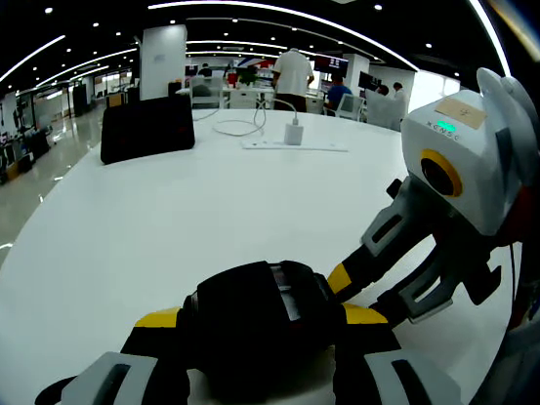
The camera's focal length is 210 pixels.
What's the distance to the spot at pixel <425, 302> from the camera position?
Approximately 3.5 in.
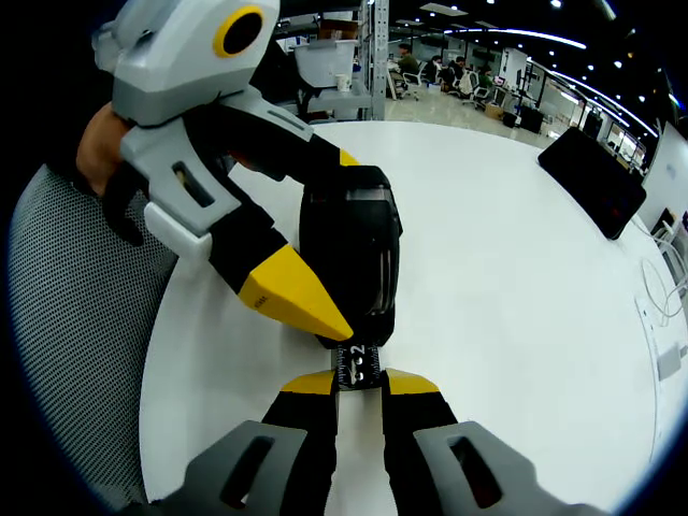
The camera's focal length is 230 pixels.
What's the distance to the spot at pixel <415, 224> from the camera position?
Approximately 7.9 in.
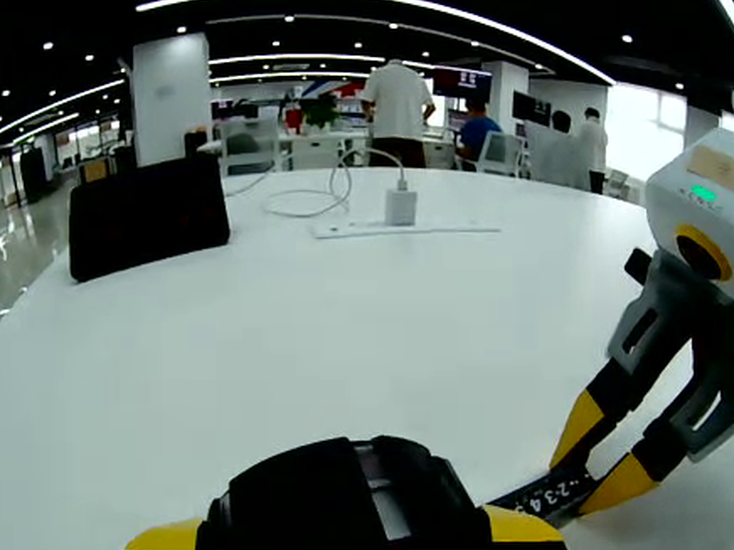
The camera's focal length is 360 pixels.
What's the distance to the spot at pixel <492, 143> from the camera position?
Approximately 116.8 in.
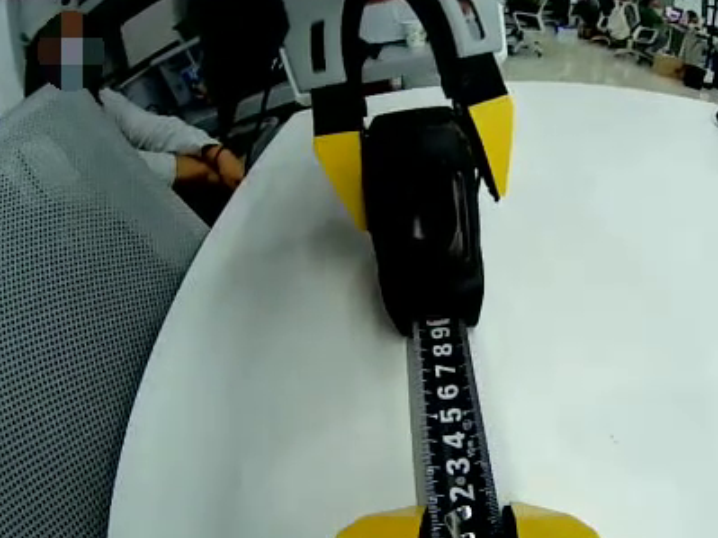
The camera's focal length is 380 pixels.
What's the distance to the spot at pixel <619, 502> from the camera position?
Approximately 3.6 in.
